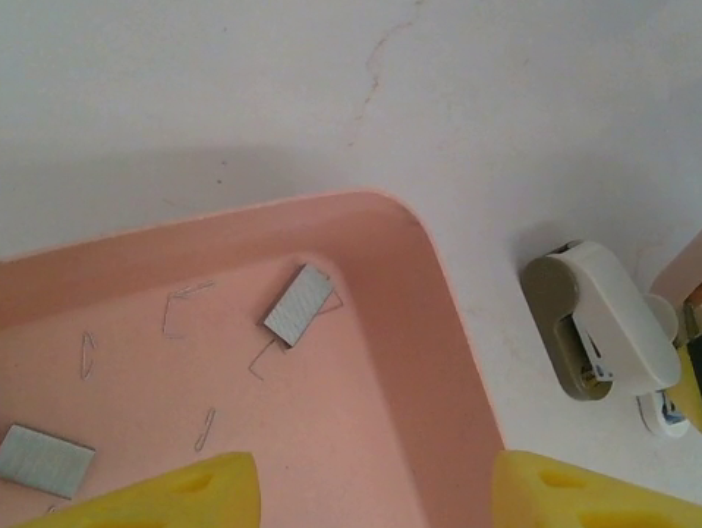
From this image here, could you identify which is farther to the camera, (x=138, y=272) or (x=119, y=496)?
(x=138, y=272)

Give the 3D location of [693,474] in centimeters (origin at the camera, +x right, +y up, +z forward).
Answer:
(16.5, -10.1, 27.0)

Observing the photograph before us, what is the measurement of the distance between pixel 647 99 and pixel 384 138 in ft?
0.637

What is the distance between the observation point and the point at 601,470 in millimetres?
240

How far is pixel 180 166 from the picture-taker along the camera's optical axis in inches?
7.12

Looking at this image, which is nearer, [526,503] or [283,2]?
[526,503]

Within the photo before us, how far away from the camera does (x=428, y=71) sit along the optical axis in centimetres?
24.4

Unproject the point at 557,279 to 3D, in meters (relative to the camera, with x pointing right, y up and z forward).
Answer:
(0.082, -0.006, 0.226)

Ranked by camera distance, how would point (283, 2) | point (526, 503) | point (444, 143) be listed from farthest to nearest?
point (444, 143) → point (283, 2) → point (526, 503)

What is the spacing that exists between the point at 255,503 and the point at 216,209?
11.0cm

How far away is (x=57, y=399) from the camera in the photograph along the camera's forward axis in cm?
14.9

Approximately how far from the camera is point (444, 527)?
190 millimetres

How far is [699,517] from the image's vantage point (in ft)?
0.218

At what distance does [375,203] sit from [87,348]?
0.287ft

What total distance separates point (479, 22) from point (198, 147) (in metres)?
0.157

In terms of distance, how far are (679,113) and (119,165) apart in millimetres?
322

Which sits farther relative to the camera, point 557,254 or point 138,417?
point 557,254

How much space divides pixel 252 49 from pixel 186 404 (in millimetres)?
123

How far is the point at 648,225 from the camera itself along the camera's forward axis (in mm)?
298

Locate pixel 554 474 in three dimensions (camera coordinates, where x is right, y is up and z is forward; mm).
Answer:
(29, -29, 79)

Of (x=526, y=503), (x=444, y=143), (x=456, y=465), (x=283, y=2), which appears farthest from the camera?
(x=444, y=143)

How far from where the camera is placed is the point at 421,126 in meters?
0.235

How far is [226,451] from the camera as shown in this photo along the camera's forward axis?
0.166 meters
